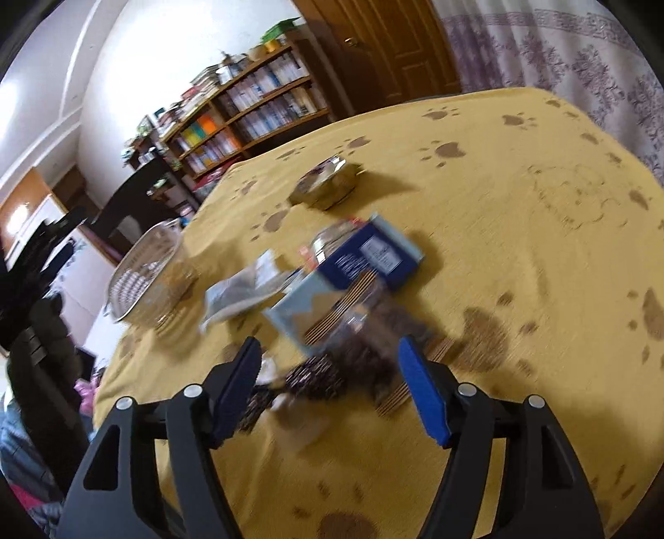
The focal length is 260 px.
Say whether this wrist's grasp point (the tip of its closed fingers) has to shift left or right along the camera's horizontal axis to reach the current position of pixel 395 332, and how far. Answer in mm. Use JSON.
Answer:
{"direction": "right", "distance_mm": 39}

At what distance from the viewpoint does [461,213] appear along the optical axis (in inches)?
7.99

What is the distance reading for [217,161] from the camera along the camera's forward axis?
1.99 m

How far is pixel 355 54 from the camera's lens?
116.8 cm

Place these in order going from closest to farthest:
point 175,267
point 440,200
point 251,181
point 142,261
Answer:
1. point 440,200
2. point 175,267
3. point 142,261
4. point 251,181

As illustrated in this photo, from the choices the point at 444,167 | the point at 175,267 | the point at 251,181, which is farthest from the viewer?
the point at 251,181

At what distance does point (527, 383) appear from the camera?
0.345 ft

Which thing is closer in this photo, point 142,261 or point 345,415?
point 345,415

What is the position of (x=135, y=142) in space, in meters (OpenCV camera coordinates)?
(-2.259, -1.527, 2.020)

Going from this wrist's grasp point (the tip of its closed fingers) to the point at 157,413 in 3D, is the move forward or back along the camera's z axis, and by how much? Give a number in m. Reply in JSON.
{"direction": "back", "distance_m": 0.067}

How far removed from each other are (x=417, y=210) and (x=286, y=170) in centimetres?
28.3

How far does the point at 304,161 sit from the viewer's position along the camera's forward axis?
0.42 metres

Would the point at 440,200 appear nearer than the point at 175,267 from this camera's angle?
Yes

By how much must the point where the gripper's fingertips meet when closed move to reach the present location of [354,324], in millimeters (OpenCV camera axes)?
(14, -5, 30)

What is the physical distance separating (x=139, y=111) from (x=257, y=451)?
10.594 ft

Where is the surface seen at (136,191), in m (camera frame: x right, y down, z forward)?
(-0.681, -0.287, 0.673)

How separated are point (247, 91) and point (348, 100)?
2.344ft

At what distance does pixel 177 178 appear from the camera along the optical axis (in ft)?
2.63

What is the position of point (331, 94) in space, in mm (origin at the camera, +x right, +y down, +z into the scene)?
(11, -1151, 1354)

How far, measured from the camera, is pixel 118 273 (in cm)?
33.1

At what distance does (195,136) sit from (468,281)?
2448 mm

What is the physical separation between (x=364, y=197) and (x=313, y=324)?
16.4 cm

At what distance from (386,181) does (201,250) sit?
0.31m

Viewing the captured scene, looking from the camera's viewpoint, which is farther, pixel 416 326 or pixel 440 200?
pixel 440 200

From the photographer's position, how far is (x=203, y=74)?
1.23m

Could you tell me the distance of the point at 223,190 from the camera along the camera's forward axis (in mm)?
501

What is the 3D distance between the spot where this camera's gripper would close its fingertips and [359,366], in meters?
0.03
